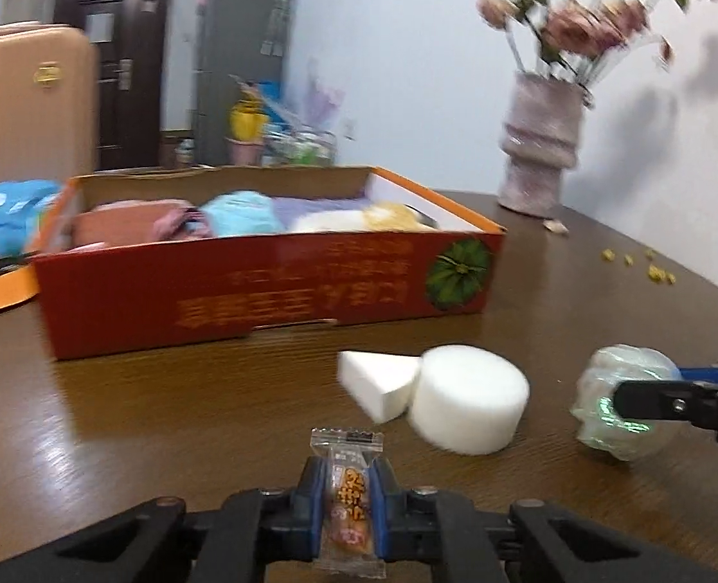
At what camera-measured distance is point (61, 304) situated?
23.6 cm

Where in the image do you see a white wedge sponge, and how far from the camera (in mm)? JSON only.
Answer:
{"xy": [374, 376], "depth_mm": 248}

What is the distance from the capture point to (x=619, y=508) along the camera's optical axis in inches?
7.81

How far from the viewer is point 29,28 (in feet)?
1.372

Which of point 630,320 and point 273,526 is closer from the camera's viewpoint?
point 273,526

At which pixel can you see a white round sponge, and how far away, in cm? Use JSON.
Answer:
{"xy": [468, 398], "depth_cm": 21.8}

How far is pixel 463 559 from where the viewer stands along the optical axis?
6.9 cm

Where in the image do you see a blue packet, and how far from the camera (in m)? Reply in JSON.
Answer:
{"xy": [1, 224], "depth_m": 0.365}

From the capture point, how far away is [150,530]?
75 millimetres

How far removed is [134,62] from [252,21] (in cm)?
190.2

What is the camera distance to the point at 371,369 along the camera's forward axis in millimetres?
252

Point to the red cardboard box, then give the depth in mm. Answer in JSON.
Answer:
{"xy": [261, 303], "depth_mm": 293}

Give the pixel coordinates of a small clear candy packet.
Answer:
(348, 501)

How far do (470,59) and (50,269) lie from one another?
129.6cm

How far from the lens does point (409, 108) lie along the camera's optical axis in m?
1.556

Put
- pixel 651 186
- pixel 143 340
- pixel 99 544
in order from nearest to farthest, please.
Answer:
pixel 99 544 < pixel 143 340 < pixel 651 186

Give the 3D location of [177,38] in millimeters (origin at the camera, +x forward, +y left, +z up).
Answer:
(3887, 1683, 2453)

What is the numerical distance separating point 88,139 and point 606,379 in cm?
59.1

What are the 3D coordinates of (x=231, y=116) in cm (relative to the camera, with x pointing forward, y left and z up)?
(286.4, 80.2, 113.5)

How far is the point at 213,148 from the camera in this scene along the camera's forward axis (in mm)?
2940

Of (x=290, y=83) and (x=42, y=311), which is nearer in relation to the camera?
(x=42, y=311)

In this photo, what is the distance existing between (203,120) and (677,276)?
2864 mm
